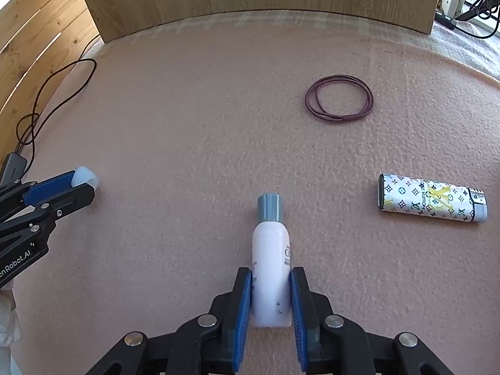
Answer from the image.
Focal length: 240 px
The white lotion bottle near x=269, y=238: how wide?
Approximately 0.8 in

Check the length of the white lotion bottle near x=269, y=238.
Approximately 2.8 in

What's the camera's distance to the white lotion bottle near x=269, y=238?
Approximately 4.8 in

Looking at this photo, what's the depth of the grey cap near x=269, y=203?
Approximately 5.2 in

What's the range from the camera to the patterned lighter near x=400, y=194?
Approximately 4.9 in

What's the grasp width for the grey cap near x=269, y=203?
Approximately 0.6 in

